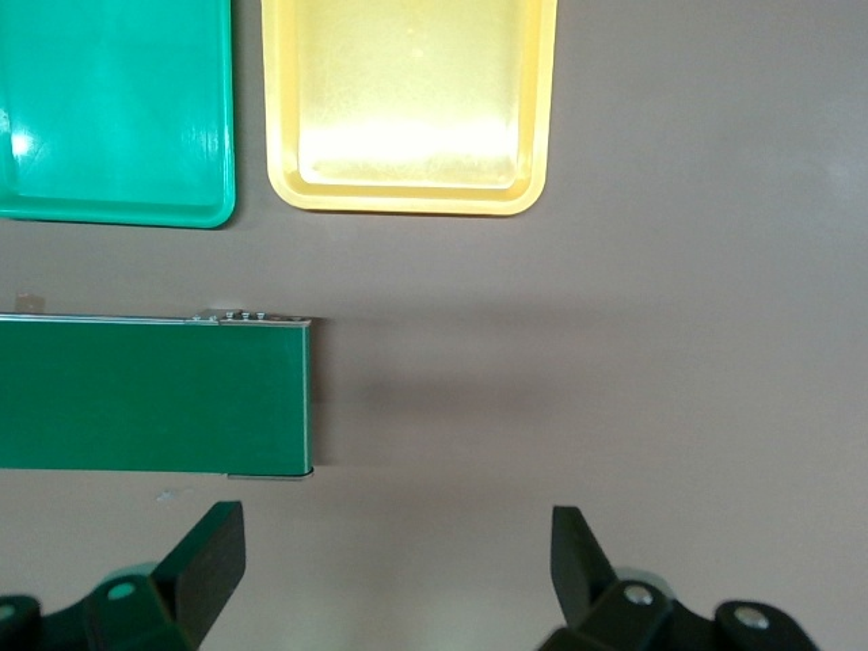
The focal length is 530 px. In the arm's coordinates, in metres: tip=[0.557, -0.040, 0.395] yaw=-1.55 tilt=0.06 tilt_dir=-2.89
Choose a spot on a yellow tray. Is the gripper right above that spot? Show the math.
Yellow tray: pixel (408, 105)
Where the gripper would land: (417, 318)
Error right in the picture ~ -0.005 m
Error up in the picture ~ 0.212 m
Picture right, in the arm's axes = (cos(yaw), sin(yaw)) = (cos(-1.55), sin(-1.55)) = (0.021, -1.000)
Picture up, in the arm's axes = (-sin(yaw), cos(yaw)) = (1.000, 0.021)
Move = error right * picture right + error up * picture up = -0.005 * (0.021, -1.000) + 0.212 * (1.000, 0.021) = (0.212, 0.009) m
Target = tip + move = (0.557, -0.040) + (0.212, 0.009) = (0.769, -0.031) m
Length of the move = sqrt(0.212**2 + 0.009**2) = 0.212 m
Lined up (within 0.02 m)? 0.212 >= 0.02, so no
